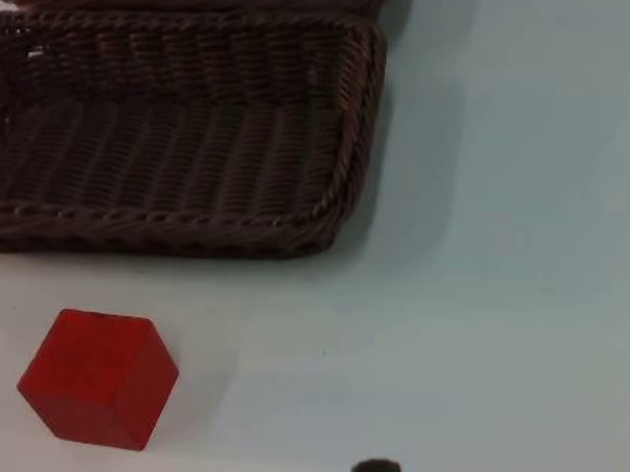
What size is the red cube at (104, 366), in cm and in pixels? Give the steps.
Actual size: about 7.0 cm
Edges: (70, 440), (128, 317)
Size in pixels = sqrt((128 - 70)^2 + (440 - 317)^2) = 136 px
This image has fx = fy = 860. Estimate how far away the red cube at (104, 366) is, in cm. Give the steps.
Distance = focal length * actual size / size in pixels = 860 * 7.0 / 136 = 44.3 cm
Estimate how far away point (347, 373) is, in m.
0.462
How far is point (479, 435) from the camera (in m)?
0.433
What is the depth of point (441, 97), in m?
0.605
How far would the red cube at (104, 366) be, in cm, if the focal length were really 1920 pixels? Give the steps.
Distance = focal length * actual size / size in pixels = 1920 * 7.0 / 136 = 98.8 cm
